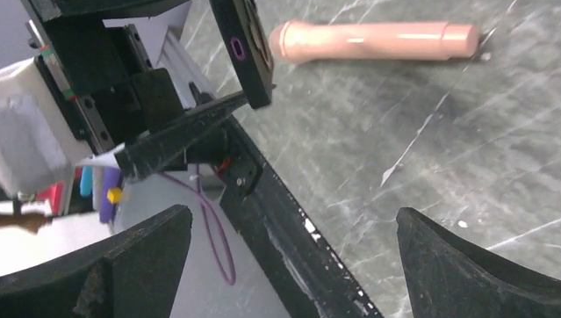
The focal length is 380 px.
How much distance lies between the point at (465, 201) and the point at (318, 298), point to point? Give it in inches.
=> approximately 8.6in
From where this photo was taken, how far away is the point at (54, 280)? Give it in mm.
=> approximately 78mm
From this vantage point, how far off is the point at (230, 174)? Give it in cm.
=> approximately 58.3cm
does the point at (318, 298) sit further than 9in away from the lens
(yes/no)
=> yes
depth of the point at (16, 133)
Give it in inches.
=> approximately 6.7in
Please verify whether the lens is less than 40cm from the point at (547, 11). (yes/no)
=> yes
